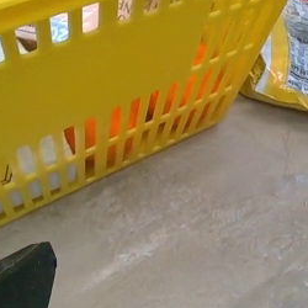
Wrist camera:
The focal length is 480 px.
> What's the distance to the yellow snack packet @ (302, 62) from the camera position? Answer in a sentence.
By my estimate, the yellow snack packet @ (302, 62) is 450 mm from the camera.
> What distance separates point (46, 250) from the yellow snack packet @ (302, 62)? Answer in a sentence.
The distance of point (46, 250) from the yellow snack packet @ (302, 62) is about 370 mm.
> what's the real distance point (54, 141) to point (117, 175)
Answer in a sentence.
Between point (54, 141) and point (117, 175), the distance is 112 mm.
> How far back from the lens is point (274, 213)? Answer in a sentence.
The range from the camera to point (274, 213) is 403 mm.
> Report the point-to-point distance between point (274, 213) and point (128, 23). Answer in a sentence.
The straight-line distance between point (274, 213) and point (128, 23) is 225 mm.
